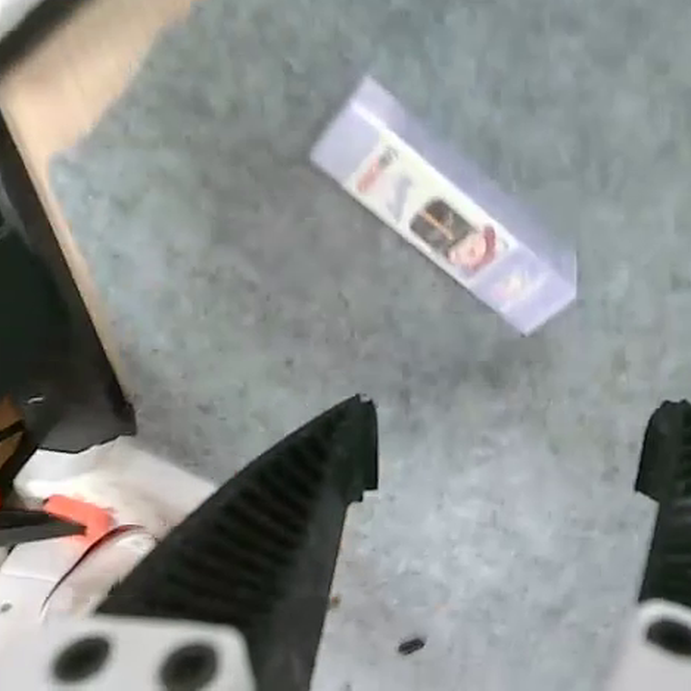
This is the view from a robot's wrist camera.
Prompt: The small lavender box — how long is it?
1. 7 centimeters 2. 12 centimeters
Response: 1

